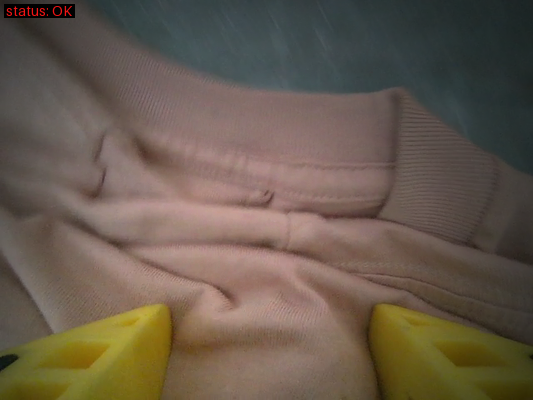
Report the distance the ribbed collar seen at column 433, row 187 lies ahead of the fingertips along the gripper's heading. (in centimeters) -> 1.0
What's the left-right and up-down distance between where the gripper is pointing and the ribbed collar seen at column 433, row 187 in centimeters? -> 4.3 right, then 3.7 up
